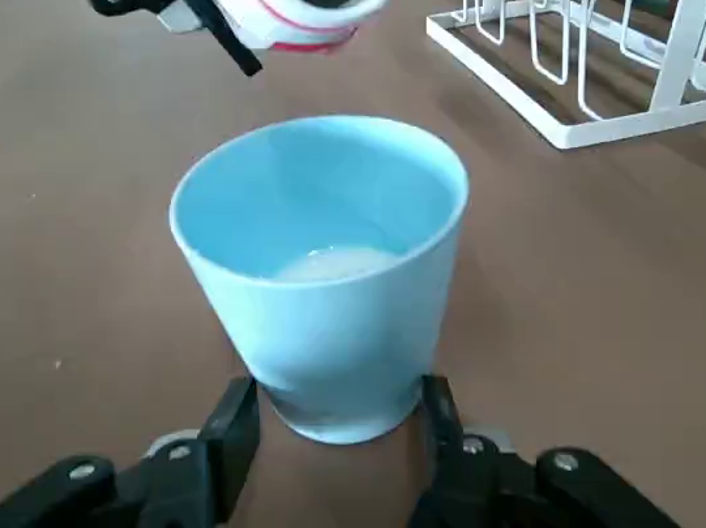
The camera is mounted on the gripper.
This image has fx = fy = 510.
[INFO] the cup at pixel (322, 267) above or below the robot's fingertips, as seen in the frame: above
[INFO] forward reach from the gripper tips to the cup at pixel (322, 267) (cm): 1.8
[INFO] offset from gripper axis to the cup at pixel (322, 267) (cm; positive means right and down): -0.8, -3.6
